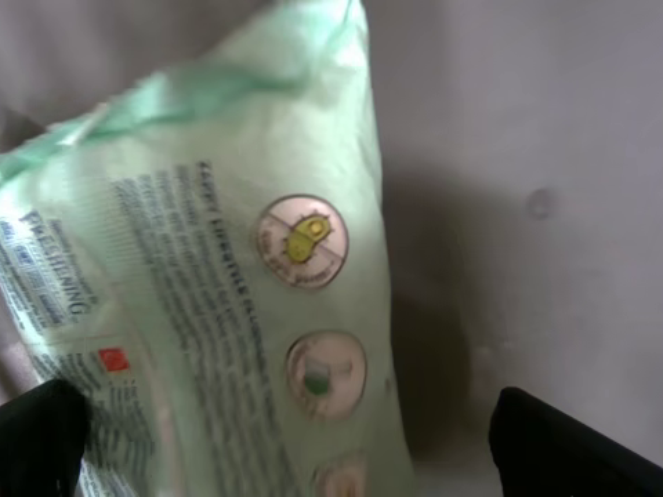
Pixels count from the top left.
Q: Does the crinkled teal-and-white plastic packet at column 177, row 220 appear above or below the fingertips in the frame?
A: In the frame, the crinkled teal-and-white plastic packet at column 177, row 220 is above the fingertips.
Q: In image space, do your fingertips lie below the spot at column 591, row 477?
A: No.
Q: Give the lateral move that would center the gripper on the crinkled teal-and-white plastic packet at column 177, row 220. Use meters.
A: 0.016 m to the left, approximately.
